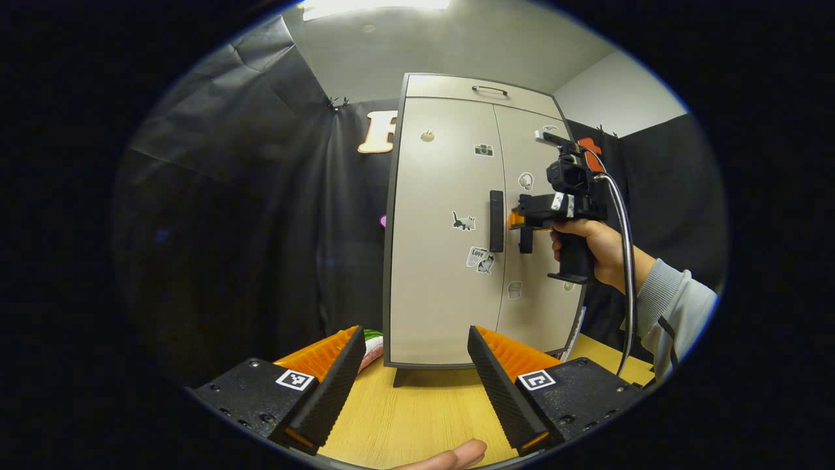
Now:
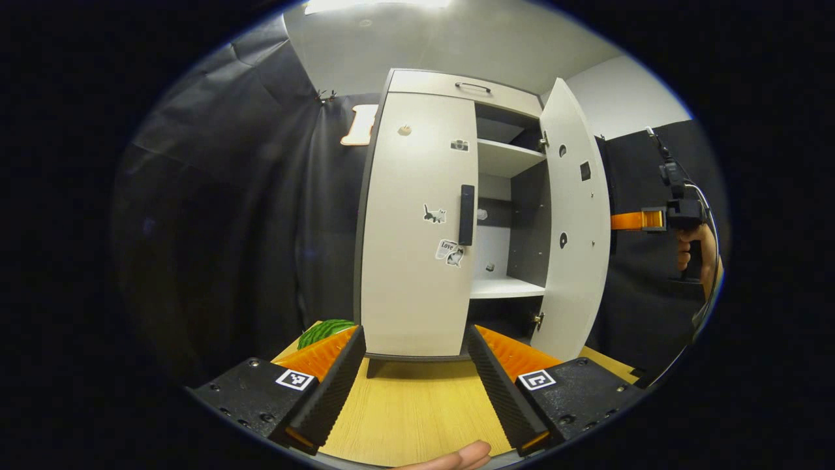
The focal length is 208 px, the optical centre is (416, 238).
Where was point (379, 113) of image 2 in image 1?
[400, 119]
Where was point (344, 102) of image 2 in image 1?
[357, 109]
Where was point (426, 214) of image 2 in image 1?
[456, 221]
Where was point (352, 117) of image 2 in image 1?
[367, 124]
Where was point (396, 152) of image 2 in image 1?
[420, 158]
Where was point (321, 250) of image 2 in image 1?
[343, 259]
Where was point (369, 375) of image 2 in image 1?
[396, 384]
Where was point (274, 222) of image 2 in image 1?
[295, 232]
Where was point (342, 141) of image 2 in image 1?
[359, 148]
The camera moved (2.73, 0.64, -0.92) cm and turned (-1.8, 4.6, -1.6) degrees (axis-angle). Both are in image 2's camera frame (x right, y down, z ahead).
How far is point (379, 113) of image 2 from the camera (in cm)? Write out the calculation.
Match in image 1: (400, 119)
Lens distortion: too large to triangulate
Depth by eye ≈ 44.1 cm
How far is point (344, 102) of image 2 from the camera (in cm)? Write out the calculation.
Match in image 1: (357, 109)
Lens distortion: too large to triangulate
Depth by eye ≈ 85.1 cm
